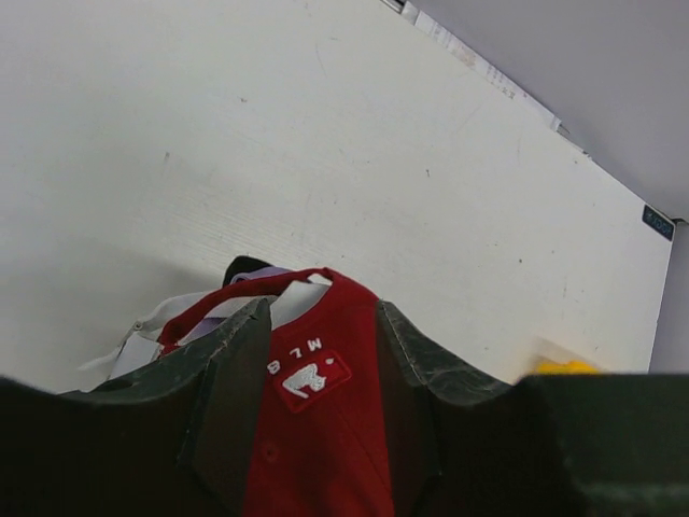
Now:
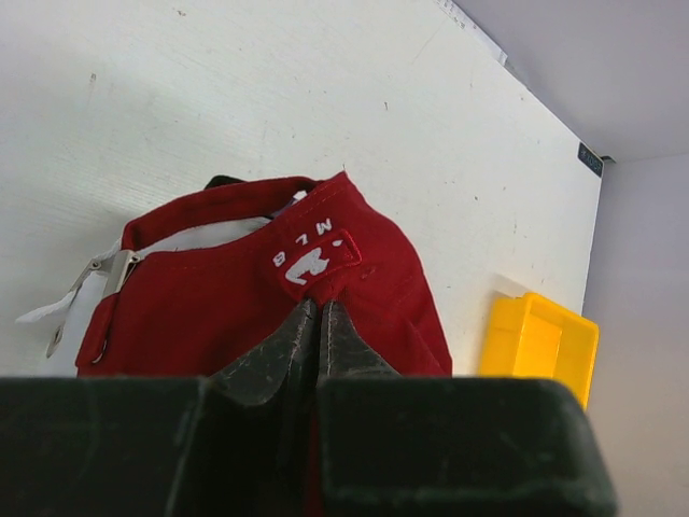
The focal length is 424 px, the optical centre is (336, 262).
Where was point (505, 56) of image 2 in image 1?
[558, 121]
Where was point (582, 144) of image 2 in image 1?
[648, 207]
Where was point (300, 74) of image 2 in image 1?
[346, 147]
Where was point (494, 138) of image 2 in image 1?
[543, 201]
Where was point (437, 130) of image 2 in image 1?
[480, 195]
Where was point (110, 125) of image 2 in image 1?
[176, 194]
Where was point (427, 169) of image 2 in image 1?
[468, 232]
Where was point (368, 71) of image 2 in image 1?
[412, 141]
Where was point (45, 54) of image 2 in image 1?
[132, 138]
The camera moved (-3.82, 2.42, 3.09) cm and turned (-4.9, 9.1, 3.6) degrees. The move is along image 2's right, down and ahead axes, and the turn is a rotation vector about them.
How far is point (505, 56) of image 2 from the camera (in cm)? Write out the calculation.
Same point in image 1: (558, 121)
Lens distortion: small
Corrected for the turn = (558, 121) rotated by (4.9, -9.1, -3.6) degrees = (474, 79)
Parallax in x = 474 − 505 = -31 px
Pixels from centre = 474 − 336 = 138 px
Depth = (focal length × move right − pixels from centre × move ahead) / parallax = (424 × (-3.82) − 138 × 3.09) / (-31) = (-1619.68 − 426.42) / (-31) = -2046.1 / (-31) = 66.0 cm
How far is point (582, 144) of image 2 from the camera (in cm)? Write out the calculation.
Same point in image 1: (648, 207)
Lens distortion: small
Corrected for the turn = (648, 207) rotated by (4.9, -9.1, -3.6) degrees = (554, 161)
Parallax in x = 554 − 582 = -28 px
Pixels from centre = 554 − 336 = 218 px
Depth = (focal length × move right − pixels from centre × move ahead) / parallax = (424 × (-3.82) − 218 × 3.09) / (-28) = (-1619.68 − 673.62) / (-28) = -2293.3 / (-28) = 81.9 cm
